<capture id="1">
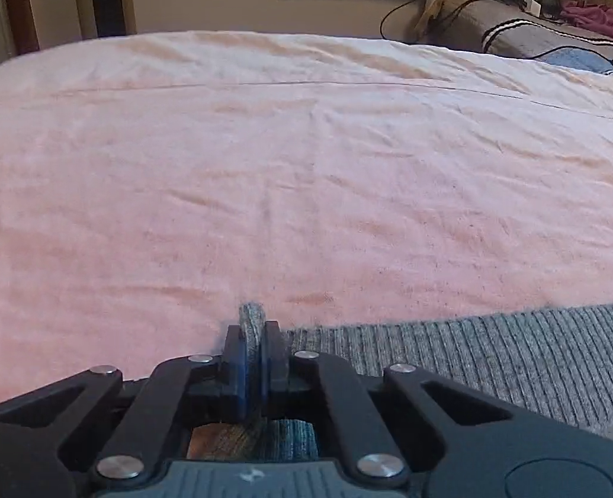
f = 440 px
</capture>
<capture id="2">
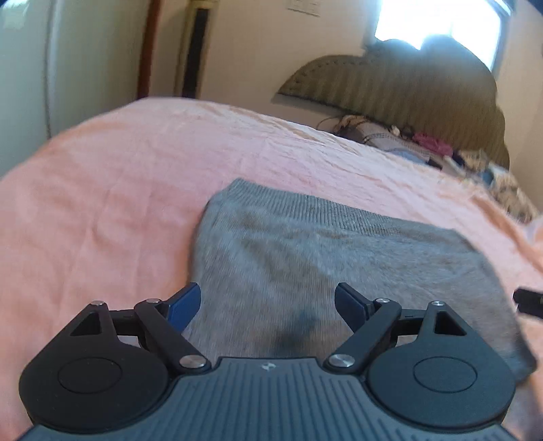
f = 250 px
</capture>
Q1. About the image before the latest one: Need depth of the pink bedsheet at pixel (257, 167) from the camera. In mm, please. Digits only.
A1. 247

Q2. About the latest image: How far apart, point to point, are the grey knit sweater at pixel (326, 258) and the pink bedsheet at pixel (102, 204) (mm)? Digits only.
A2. 244

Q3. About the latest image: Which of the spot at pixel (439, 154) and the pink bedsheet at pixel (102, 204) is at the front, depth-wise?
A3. pink bedsheet at pixel (102, 204)

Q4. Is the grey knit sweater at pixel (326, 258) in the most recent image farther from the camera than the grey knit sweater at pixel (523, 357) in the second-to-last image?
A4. yes

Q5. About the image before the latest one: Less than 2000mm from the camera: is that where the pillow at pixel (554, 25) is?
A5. yes

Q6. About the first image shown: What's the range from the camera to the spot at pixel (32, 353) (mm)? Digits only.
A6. 143

